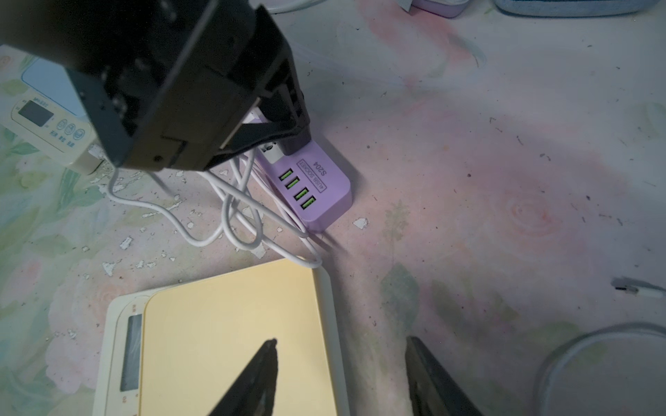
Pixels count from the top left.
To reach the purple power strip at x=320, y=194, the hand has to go left.
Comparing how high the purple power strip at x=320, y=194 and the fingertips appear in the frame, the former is higher.
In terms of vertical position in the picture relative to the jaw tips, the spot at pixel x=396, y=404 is further down.
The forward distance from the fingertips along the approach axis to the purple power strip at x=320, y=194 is 0.11 meters.
